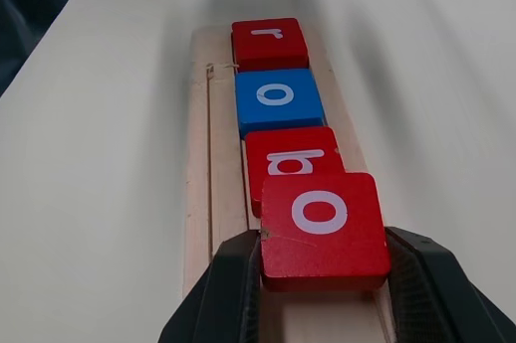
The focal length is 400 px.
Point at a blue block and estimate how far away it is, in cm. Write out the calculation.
Position in the image: (275, 99)
Edges: (237, 105), (318, 93)
Size in pixels = sqrt((318 - 237)^2 + (105 - 93)^2) = 82 px
Physical size: about 2.9 cm
Distance from the camera = focal length * physical size / size in pixels = 400 * 2.9 / 82 = 14.1 cm
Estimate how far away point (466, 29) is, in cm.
20.5
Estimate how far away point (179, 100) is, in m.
0.171
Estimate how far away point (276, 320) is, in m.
0.102
